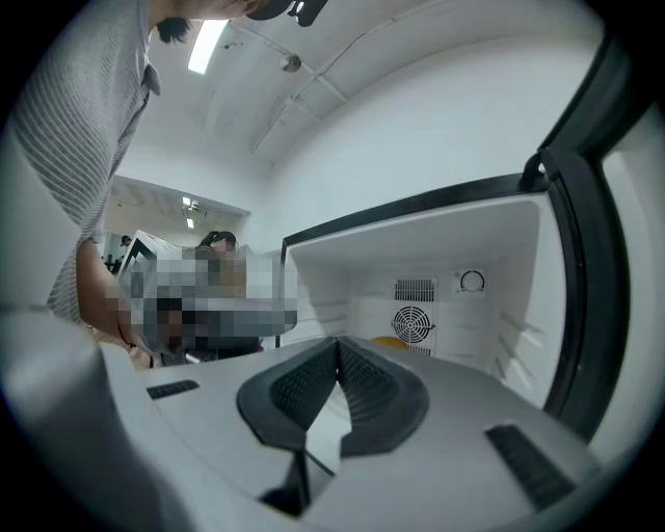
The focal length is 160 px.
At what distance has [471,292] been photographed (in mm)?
247

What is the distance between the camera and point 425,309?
30.4 centimetres

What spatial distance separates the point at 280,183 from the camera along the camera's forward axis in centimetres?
200.4

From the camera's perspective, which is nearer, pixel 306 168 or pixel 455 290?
pixel 455 290

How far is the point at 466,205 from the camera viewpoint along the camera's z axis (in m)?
0.11

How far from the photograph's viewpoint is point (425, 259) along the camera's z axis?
29.8 cm

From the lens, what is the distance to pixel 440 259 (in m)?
0.28

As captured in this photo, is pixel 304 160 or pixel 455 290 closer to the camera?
pixel 455 290

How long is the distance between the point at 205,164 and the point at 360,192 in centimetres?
232.3

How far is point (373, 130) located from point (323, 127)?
888 mm

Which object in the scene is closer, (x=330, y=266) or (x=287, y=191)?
(x=330, y=266)

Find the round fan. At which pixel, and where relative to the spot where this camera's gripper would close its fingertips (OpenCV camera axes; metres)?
(413,323), offset (0.178, 0.083, 0.206)

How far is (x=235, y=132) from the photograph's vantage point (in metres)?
1.88

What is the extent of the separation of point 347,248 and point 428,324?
23.6cm

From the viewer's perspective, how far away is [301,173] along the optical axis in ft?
5.38

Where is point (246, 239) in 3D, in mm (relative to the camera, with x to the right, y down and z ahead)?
(-1257, -322, 2053)

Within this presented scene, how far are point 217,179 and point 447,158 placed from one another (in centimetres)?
263.9

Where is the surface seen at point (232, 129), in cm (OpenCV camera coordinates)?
(-167.0, -215.5, 181.5)
